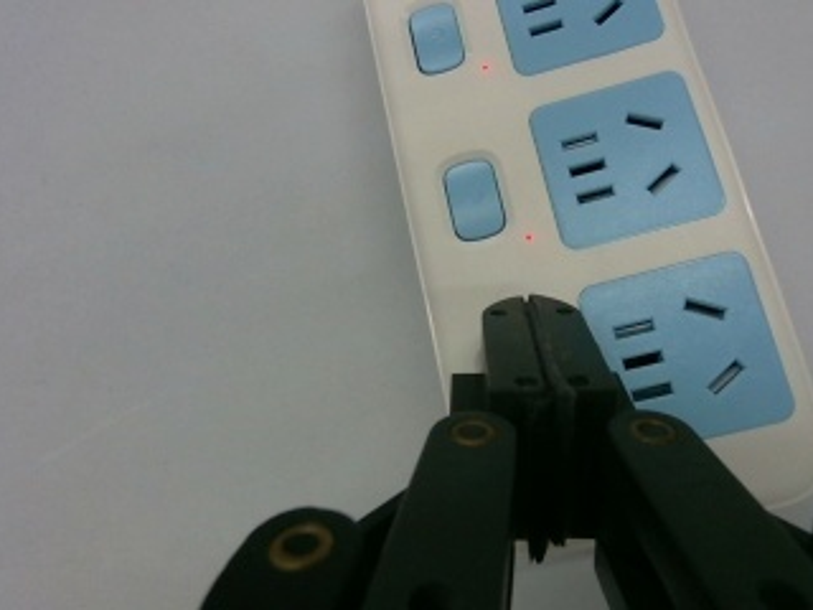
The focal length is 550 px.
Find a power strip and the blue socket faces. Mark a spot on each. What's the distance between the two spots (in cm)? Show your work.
Power strip: at (605, 217), depth ≈ 11.5 cm
Blue socket faces: at (684, 344), depth ≈ 10.7 cm
Gap across the image ≈ 2.9 cm
Depth gap = 11.5 - 10.7 = 0.8 cm
Total distance = sqrt(gap across the image^2 + depth gap^2) = sqrt(2.9^2 + 0.8^2) = 3.0 cm
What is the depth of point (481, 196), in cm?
12.0
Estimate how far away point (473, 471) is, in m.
0.06
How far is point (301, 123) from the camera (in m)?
0.17
